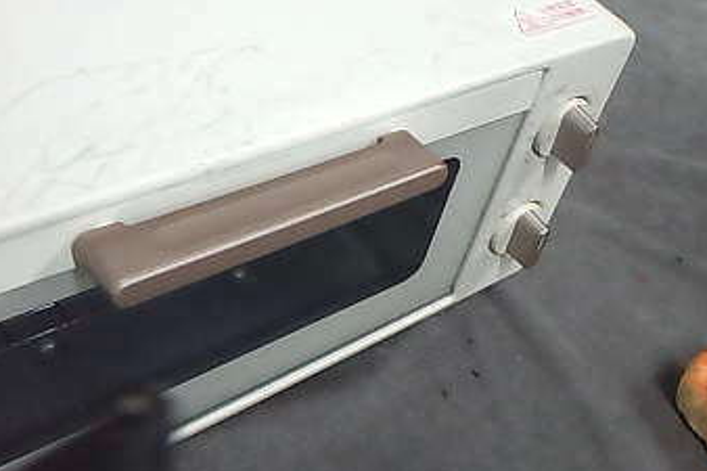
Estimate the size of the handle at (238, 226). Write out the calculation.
Physical size: about 13.4 cm
Opposite edges: (90, 275), (442, 161)
Apparent size = sqrt((442 - 90)^2 + (275 - 161)^2) = 370 px
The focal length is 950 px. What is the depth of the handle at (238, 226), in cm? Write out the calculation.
Distance from the camera = focal length * physical size / apparent size = 950 * 13.4 / 370 = 34.4 cm
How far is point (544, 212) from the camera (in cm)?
53.2
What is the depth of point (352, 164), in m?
0.35
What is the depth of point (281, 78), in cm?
35.7
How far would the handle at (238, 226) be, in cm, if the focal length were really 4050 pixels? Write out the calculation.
Distance from the camera = focal length * physical size / apparent size = 4050 * 13.4 / 370 = 146.7 cm
